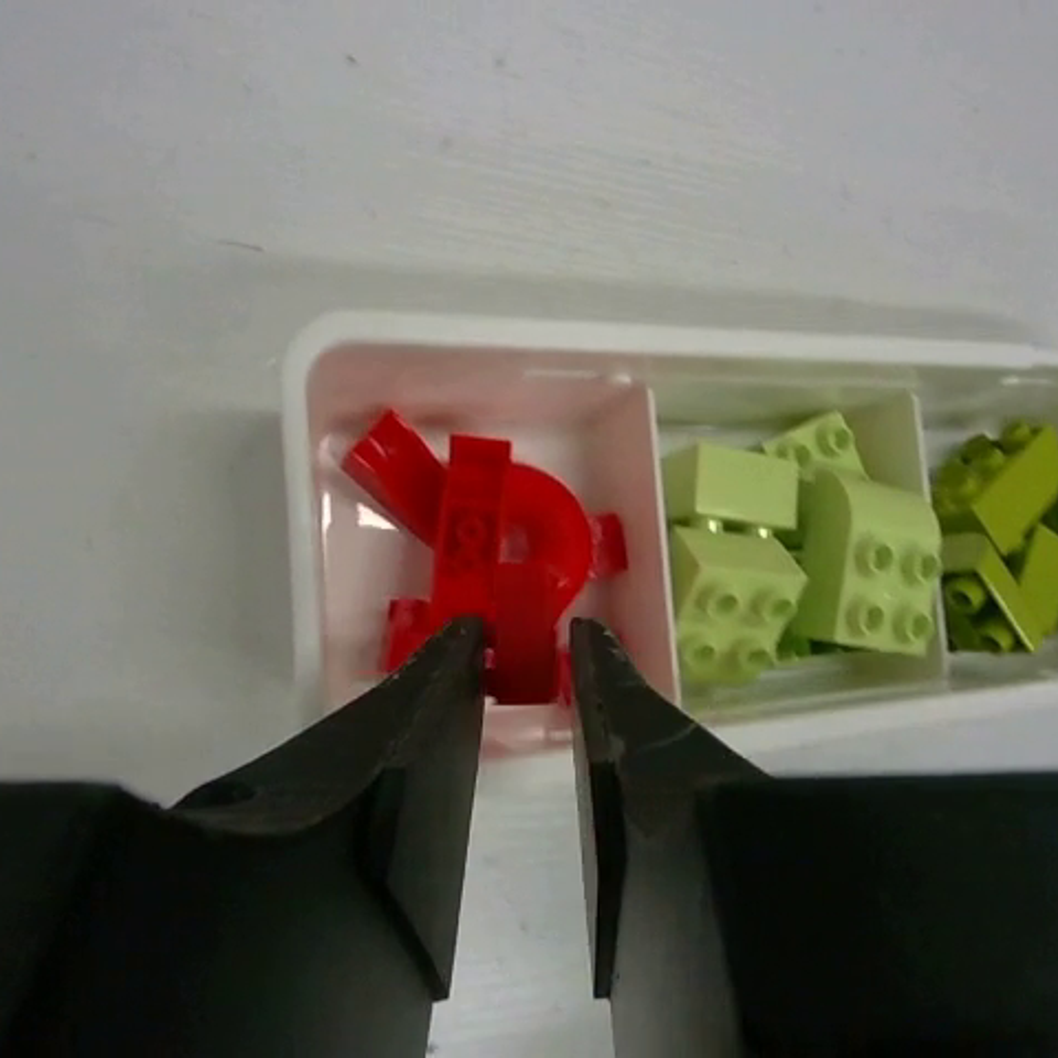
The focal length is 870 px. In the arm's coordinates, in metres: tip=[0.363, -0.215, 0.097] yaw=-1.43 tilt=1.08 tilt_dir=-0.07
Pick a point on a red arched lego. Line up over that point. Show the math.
Red arched lego: at (503, 532)
Spot straight below the gripper: (534, 635)
Gap right in the picture ≈ 0.011 m, ignoring height (the point only appears left of the landing spot because of the viewpoint)
Gap up in the picture ≈ 0.029 m
Picture right, in the arm's axes = (cos(yaw), sin(yaw)) = (cos(-1.43), sin(-1.43)) = (0.140, -0.990)
Picture up, in the arm's axes = (-sin(yaw), cos(yaw)) = (0.990, 0.140)
Move = gap right × picture right + gap up × picture up = 0.011 × (0.140, -0.990) + 0.029 × (0.990, 0.140) = (0.030, -0.007) m
New position = tip + move = (0.363, -0.215) + (0.030, -0.007) = (0.393, -0.222) m
Distance to move = √(0.030² + (-0.007)²) = 0.031 m
Already lined up (within 0.02 m)? 0.031 ≥ 0.02, so no
